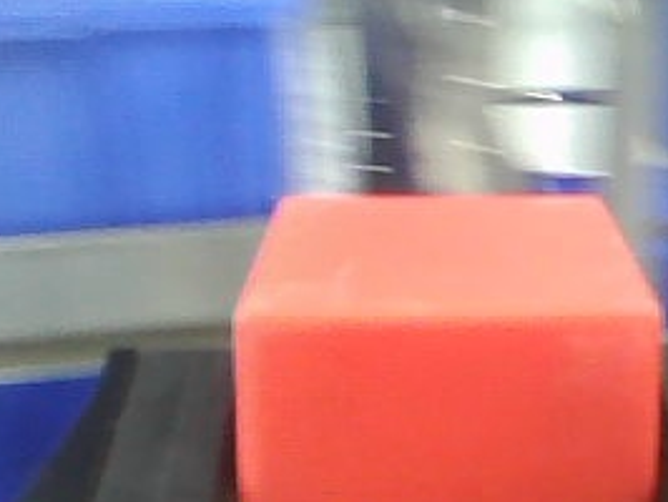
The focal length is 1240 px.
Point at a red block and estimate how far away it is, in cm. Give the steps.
Location: (448, 390)
Opposite edges: (237, 445), (661, 445)
Apparent size = 661 − 237 = 424 px
Physical size ≈ 3.4 cm
Depth = focal length × physical size / apparent size = 1240 × 3.4 / 424 = 9.9 cm
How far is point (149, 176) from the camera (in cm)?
70.1
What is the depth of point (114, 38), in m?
0.645
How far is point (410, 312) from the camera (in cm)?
9.6
